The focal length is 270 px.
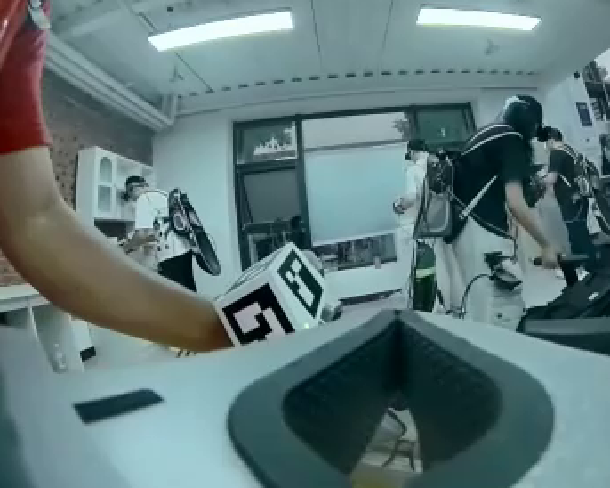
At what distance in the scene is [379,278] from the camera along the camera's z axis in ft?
10.366

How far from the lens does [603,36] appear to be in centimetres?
120.0

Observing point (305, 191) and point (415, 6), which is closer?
point (415, 6)

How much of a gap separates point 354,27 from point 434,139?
200.3 centimetres

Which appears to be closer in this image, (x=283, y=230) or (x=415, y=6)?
(x=415, y=6)

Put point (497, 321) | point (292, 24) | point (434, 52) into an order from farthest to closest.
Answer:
1. point (434, 52)
2. point (292, 24)
3. point (497, 321)

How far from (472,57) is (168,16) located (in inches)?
137.47

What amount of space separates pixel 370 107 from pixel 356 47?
1.074 meters

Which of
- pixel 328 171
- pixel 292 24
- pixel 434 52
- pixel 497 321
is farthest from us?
pixel 328 171

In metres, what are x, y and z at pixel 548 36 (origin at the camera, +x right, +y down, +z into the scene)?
(2.669, -2.345, 1.605)

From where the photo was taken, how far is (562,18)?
1.270m

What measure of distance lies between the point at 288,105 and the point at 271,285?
12.522 ft

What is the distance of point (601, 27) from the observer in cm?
110.5

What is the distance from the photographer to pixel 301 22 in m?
2.105

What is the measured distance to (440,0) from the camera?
62.37 inches

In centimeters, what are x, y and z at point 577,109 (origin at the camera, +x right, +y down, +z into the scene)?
(430.7, -204.1, 247.1)

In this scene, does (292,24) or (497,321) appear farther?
(292,24)

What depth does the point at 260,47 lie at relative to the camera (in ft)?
8.235

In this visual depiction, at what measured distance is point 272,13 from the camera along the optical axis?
159.1cm

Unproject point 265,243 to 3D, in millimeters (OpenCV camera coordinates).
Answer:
(-551, -8, 3980)

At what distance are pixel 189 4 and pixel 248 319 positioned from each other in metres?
2.817

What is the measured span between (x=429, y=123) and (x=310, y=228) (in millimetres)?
2318

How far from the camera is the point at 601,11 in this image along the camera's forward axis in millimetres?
917
